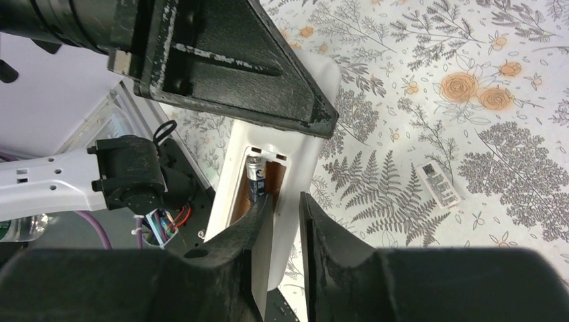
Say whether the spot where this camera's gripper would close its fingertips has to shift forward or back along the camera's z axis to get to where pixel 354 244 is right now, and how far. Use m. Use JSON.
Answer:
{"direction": "back", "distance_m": 0.067}

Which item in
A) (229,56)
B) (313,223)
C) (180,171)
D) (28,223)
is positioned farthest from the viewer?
(28,223)

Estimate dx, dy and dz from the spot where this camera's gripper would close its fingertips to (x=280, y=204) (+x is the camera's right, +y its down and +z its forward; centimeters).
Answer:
(-0.3, 0.3, 0.0)

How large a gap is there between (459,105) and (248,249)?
1.148 ft

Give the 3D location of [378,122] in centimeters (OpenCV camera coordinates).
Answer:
(11.8, -5.4, 37.4)

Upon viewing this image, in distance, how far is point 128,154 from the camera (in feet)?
1.135

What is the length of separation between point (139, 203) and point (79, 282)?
14.37 inches

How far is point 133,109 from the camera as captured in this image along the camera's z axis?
562 millimetres

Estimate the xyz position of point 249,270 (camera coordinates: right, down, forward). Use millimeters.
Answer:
(-11, 31, 86)

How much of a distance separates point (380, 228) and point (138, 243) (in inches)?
14.89

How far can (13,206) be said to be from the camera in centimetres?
29.5

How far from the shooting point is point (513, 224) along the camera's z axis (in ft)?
0.972

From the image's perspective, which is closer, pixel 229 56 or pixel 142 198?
pixel 229 56

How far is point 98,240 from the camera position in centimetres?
51.2

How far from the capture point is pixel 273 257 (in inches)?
6.07

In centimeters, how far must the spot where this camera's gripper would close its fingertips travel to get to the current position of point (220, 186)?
3.7

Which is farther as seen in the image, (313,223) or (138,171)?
(138,171)

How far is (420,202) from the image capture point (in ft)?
1.095

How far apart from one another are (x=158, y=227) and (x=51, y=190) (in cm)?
18.3

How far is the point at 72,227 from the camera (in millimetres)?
548

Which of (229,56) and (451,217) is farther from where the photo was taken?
(451,217)

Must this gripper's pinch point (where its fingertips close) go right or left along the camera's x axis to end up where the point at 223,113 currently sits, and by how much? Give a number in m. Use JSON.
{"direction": "left", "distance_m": 0.028}

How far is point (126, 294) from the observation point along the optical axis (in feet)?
0.101

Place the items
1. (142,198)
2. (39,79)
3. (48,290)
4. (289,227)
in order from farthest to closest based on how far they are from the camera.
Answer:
(39,79)
(142,198)
(289,227)
(48,290)

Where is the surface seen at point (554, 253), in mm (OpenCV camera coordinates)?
(260, 87, 279)

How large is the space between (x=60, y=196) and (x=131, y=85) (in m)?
0.345

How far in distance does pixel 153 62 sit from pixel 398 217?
1.002 feet
